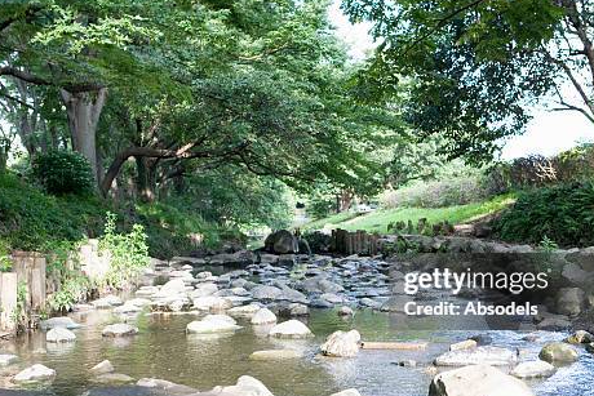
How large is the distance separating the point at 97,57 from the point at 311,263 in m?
8.53

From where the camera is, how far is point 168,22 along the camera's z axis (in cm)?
1356

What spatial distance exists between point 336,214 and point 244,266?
2536cm

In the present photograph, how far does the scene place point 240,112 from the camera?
19.9 metres

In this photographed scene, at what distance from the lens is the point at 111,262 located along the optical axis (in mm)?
12115

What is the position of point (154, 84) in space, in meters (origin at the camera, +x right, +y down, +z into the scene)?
(-2.51, -2.00, 12.96)

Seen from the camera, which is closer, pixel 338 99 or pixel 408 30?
pixel 408 30

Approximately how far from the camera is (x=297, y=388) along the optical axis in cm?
576

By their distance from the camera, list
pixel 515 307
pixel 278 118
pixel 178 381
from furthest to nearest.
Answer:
pixel 278 118 > pixel 515 307 > pixel 178 381

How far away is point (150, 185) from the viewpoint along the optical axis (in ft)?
84.0

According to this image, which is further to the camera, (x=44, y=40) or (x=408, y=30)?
(x=44, y=40)

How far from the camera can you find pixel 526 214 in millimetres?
14824

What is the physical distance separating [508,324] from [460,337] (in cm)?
119

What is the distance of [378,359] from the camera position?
22.4 feet

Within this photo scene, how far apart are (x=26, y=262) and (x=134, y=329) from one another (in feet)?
5.16

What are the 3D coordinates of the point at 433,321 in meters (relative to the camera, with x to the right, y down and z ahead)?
(1.75, 1.60, 9.34)

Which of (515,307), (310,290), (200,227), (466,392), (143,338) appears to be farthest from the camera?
(200,227)

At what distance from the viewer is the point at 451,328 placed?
8720 mm

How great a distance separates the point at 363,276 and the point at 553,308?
19.1 feet

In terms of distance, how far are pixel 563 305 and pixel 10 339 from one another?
6.58m

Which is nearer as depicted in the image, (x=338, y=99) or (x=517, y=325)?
(x=517, y=325)

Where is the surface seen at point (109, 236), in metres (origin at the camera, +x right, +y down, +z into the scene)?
(-3.13, 0.65, 12.25)

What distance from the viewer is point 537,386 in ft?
18.6
